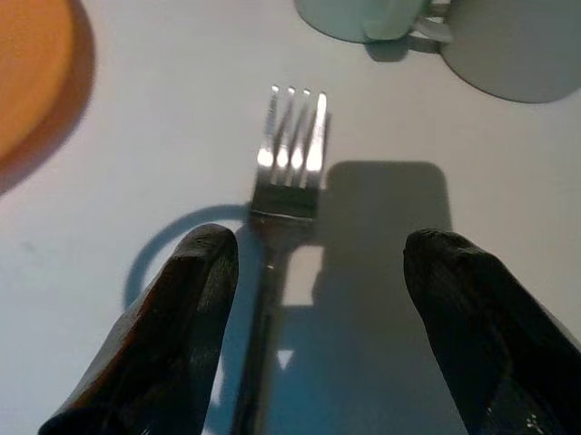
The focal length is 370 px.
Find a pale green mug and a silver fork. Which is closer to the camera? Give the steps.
Pale green mug: at (348, 20), depth ≈ 18.7 cm
Silver fork: at (291, 153), depth ≈ 16.2 cm
Comparison: 16.2 < 18.7
Closer: silver fork
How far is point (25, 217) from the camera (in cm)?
14.2
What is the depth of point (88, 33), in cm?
19.5
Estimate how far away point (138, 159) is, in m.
0.158
